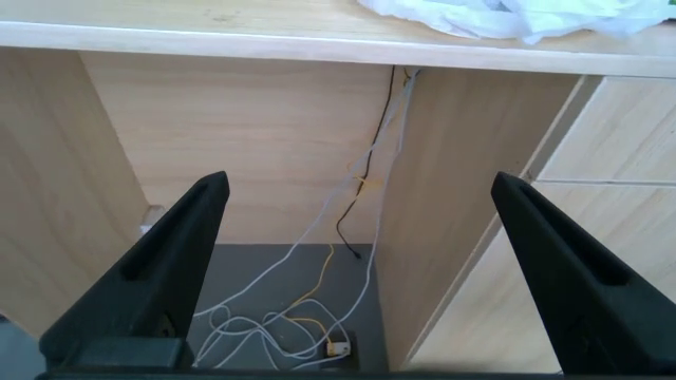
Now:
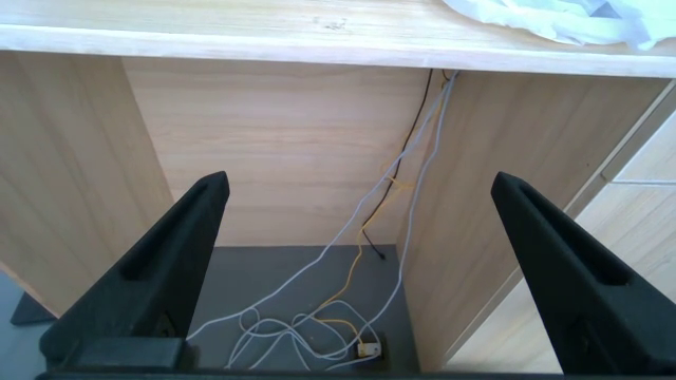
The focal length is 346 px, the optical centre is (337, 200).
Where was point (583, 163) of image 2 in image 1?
[514, 159]
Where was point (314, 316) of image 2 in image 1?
[285, 314]
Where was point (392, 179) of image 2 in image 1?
[360, 178]
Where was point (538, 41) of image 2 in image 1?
[436, 35]
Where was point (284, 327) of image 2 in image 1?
[254, 325]
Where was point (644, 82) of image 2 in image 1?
[562, 78]
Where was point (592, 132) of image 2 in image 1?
[521, 128]
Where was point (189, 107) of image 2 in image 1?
[153, 103]
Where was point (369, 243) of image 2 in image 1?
[343, 242]
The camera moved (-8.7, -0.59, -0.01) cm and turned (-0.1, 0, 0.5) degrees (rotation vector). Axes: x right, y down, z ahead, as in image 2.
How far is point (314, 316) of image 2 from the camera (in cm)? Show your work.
Match in image 1: (285, 314)
Lens distortion: small
Corrected for the turn = (285, 314) rotated by (0.1, 0, -0.5) degrees = (286, 314)
Disparity in x = 286 - 314 = -28 px
Pixels from centre = 286 - 337 = -51 px
Depth = (focal length * move right - pixels from centre * move ahead) / disparity = (346 * (-8.7) - (-51) * (-0.01)) / (-28) = (-3010.2 - 0.51) / (-28) = -3010.71 / (-28) = 107.5 cm
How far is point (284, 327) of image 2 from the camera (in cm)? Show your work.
Match in image 1: (254, 325)
Lens distortion: small
Corrected for the turn = (254, 325) rotated by (0.1, 0, -0.5) degrees = (255, 325)
Disparity in x = 255 - 284 = -29 px
Pixels from centre = 255 - 337 = -82 px
Depth = (focal length * move right - pixels from centre * move ahead) / disparity = (346 * (-8.7) - (-82) * (-0.01)) / (-29) = (-3010.2 - 0.82) / (-29) = -3011.02 / (-29) = 103.8 cm
